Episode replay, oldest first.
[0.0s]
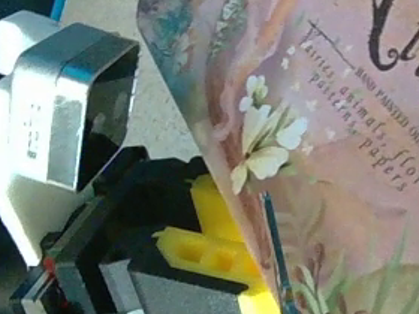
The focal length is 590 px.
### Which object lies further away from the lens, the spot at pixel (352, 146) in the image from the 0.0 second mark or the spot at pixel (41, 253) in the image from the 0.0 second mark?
spot at pixel (41, 253) in the image from the 0.0 second mark

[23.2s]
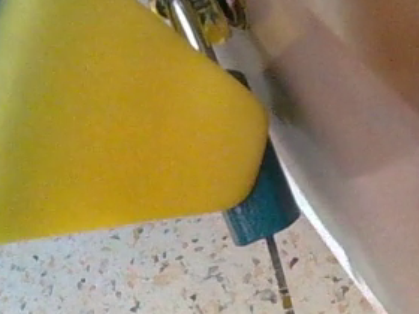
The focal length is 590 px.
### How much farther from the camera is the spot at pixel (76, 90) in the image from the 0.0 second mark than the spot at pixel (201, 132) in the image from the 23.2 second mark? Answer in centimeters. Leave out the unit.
8.7

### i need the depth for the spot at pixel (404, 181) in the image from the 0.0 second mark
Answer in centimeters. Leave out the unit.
12.8

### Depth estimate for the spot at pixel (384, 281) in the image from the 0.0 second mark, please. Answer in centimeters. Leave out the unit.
12.6

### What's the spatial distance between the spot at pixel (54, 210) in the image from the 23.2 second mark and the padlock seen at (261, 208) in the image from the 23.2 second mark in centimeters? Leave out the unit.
3.7

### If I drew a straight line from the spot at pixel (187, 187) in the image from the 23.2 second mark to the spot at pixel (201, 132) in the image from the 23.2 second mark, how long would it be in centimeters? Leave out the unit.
0.8

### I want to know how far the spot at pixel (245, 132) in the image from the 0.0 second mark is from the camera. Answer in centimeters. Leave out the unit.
18.1

